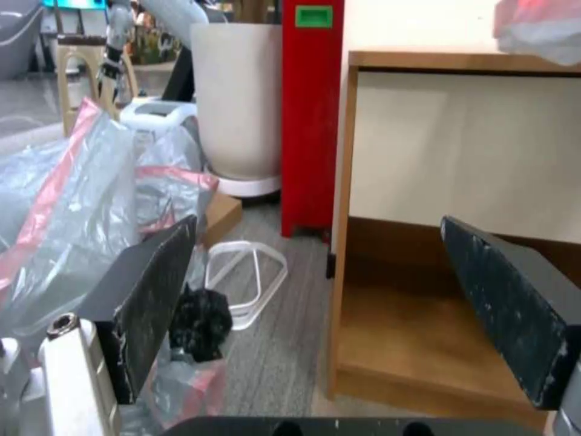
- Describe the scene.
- Two dark gripper fingers frame an indoor area with a grey floor. Clear plastic bags with pink-red edges are piled on the left, near a large white pot and a tall red cabinet. On the right is an open wooden cabinet with a pale panel across its upper part.
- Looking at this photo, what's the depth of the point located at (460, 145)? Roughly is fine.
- 361 millimetres
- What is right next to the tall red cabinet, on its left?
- A large white pot is next to the red cabinet.
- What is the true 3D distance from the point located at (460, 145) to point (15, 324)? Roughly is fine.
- 554 millimetres
